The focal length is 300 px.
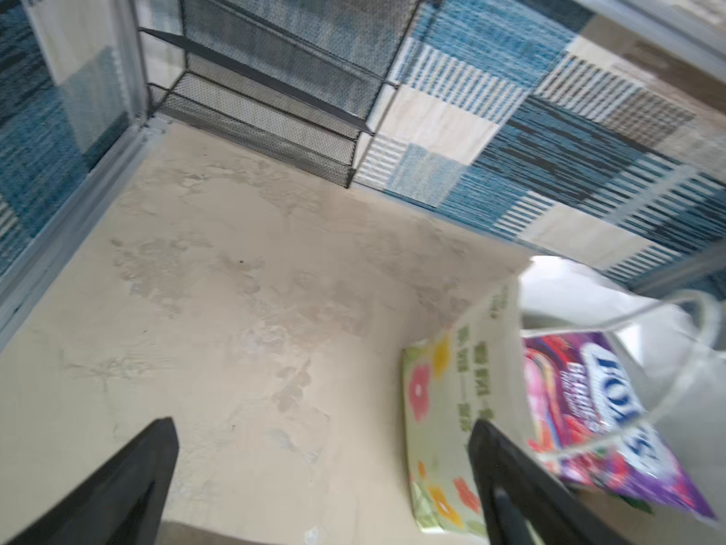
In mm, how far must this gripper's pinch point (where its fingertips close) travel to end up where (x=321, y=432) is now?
321

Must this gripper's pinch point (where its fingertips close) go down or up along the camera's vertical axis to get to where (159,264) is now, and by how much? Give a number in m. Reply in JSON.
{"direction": "up", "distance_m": 0.059}

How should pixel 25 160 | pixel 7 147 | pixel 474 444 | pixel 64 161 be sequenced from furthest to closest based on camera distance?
pixel 64 161
pixel 25 160
pixel 7 147
pixel 474 444

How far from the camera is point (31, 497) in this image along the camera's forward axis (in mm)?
247

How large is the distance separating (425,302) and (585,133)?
15.24 inches

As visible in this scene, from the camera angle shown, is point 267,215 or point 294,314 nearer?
point 294,314

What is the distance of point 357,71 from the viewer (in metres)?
0.483

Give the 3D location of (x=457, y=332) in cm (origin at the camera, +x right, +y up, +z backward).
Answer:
(9.0, -5.5, -32.0)

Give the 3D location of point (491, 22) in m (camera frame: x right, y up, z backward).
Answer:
(0.178, 0.332, -0.452)

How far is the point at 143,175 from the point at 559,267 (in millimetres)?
568

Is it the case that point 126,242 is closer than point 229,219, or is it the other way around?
point 126,242

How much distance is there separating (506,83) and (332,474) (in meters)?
0.591

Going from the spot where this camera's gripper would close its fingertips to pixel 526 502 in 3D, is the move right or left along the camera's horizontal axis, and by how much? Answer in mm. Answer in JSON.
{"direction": "right", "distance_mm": 51}

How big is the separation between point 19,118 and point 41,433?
0.343m

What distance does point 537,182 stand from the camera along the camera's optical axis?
660 mm

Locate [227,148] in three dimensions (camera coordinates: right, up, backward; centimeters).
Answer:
(-26.2, 22.1, -54.7)

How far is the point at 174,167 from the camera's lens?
0.478 meters

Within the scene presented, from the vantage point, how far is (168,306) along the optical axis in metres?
0.372

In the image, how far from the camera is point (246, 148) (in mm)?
567

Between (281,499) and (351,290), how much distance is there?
0.276 m

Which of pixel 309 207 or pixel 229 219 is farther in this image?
pixel 309 207

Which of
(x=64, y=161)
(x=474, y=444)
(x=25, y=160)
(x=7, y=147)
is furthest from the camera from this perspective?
(x=64, y=161)

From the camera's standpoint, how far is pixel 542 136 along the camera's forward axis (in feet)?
1.922

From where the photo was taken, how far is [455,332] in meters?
0.321

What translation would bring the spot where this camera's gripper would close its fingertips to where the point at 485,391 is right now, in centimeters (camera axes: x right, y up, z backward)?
(10.8, -3.9, -16.3)

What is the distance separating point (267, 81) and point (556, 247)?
0.728 m

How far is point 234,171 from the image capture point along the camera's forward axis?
0.525 metres
